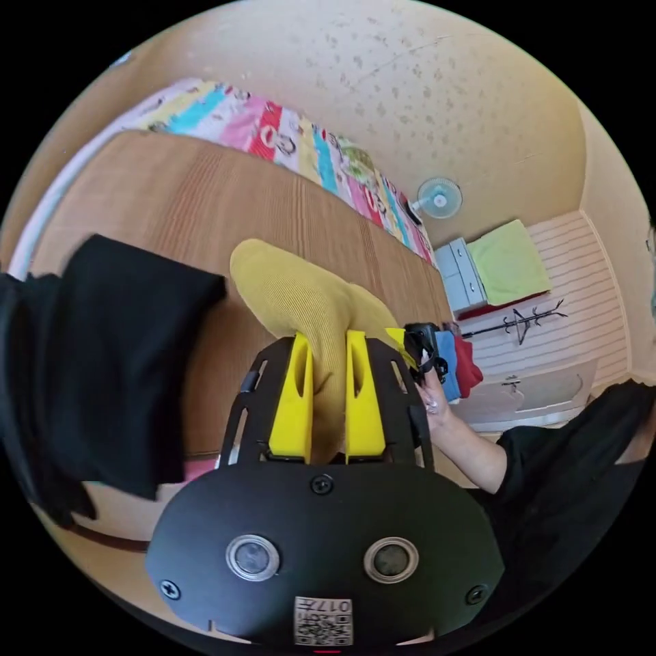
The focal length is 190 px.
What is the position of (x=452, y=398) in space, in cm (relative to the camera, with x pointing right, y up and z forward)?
(59.7, -31.0, 80.7)

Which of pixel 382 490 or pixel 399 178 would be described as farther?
pixel 399 178

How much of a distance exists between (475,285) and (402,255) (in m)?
1.77

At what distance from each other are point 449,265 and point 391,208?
163.4cm

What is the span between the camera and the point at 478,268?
2.08 m

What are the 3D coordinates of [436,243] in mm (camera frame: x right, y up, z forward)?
(1460, 1256, 2253)

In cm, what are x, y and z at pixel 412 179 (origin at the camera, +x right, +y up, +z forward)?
(71.3, 136.2, 127.3)

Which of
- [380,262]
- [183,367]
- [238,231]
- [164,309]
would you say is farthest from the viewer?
[380,262]

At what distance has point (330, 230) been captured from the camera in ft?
2.03

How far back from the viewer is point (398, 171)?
47.62 inches

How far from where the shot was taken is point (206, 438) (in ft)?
0.86

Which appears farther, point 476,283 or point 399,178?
point 476,283

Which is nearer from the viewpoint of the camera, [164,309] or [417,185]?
[164,309]

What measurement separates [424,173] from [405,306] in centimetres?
139.0

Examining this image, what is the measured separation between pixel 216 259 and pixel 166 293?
0.604ft

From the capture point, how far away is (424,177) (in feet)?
4.06

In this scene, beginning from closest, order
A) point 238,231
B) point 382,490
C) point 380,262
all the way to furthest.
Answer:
point 382,490 → point 238,231 → point 380,262

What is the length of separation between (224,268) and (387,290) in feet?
2.01

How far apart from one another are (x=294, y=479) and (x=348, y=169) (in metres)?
1.32

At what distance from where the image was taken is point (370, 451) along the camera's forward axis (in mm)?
61

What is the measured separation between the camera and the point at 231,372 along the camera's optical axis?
1.059ft

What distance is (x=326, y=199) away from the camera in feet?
2.17

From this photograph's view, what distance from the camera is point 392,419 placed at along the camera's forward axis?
0.234ft
